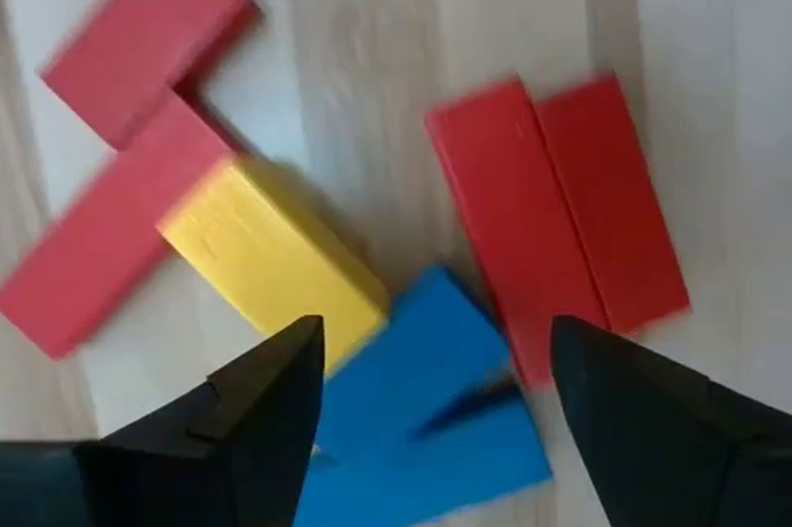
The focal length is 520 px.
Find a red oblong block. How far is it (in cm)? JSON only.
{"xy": [103, 246], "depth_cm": 15.3}
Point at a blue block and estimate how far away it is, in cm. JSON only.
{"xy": [436, 355], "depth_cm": 14.8}
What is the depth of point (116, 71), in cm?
14.7
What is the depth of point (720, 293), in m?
0.169
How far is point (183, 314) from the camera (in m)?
0.173
